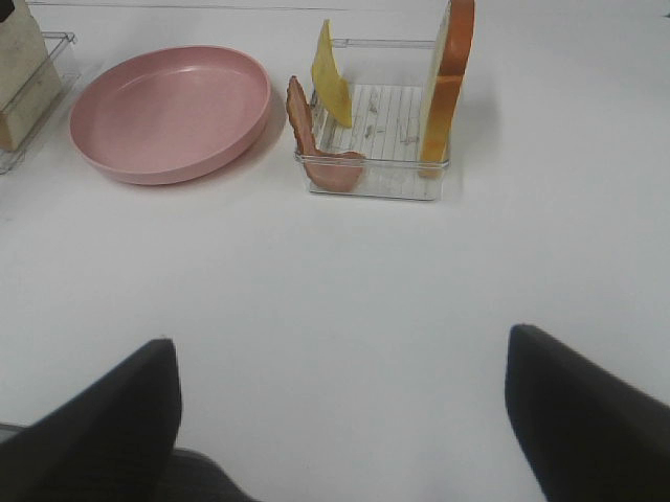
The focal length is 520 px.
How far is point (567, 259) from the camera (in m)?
0.423
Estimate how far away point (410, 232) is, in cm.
45.0
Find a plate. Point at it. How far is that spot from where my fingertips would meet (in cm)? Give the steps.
Where the fingertips would meet: at (336, 367), depth ~ 12.0 cm
Plate: at (165, 117), depth ~ 56.1 cm
Ahead = object depth - fingertip depth = 56.1 - 12.0 = 44.1 cm
Right of the fingertips ~ -18.1 cm
Down from the fingertips ~ -15.3 cm
Straight-line distance = sqrt(ahead**2 + right**2 + down**2) = sqrt(44.1**2 + (-18.1)**2 + (-15.3)**2) = 50.1 cm
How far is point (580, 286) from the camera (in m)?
0.406
